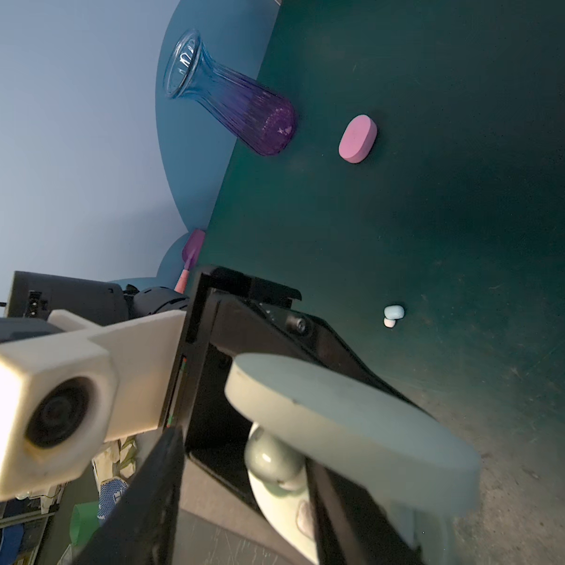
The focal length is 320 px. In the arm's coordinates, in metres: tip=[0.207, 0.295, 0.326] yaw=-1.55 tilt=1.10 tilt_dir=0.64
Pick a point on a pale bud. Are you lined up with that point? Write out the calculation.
Pale bud: pixel (272, 456)
Going straight down, the gripper lands at: (251, 444)
Offset right in the picture ≈ 0.007 m
Offset up in the picture ≈ -0.002 m
Picture right, in the arm's axes = (cos(yaw), sin(yaw)) = (cos(-1.55), sin(-1.55)) = (0.021, -1.000)
Picture up, in the arm's axes = (-sin(yaw), cos(yaw)) = (1.000, 0.021)
Move = offset right * picture right + offset up * picture up = 0.007 * (0.021, -1.000) + (-0.002) * (1.000, 0.021) = (-0.002, -0.007) m
New position = tip + move = (0.207, 0.295) + (-0.002, -0.007) = (0.205, 0.288) m
Length of the move = sqrt((-0.002)^2 + (-0.007)^2) = 0.007 m
Lined up (within 0.02 m)? 0.007 < 0.02, so yes
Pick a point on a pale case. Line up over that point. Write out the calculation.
Pale case: pixel (351, 425)
Going straight down, the gripper lands at: (251, 444)
Offset right in the picture ≈ 0.041 m
Offset up in the picture ≈ 0.009 m
Picture right, in the arm's axes = (cos(yaw), sin(yaw)) = (cos(-1.55), sin(-1.55)) = (0.021, -1.000)
Picture up, in the arm's axes = (-sin(yaw), cos(yaw)) = (1.000, 0.021)
Move = offset right * picture right + offset up * picture up = 0.041 * (0.021, -1.000) + 0.009 * (1.000, 0.021) = (0.010, -0.041) m
New position = tip + move = (0.207, 0.295) + (0.010, -0.041) = (0.217, 0.254) m
Length of the move = sqrt(0.010^2 + (-0.041)^2) = 0.042 m
Lined up before moving (within 0.02 m)? 0.042 >= 0.02, so no
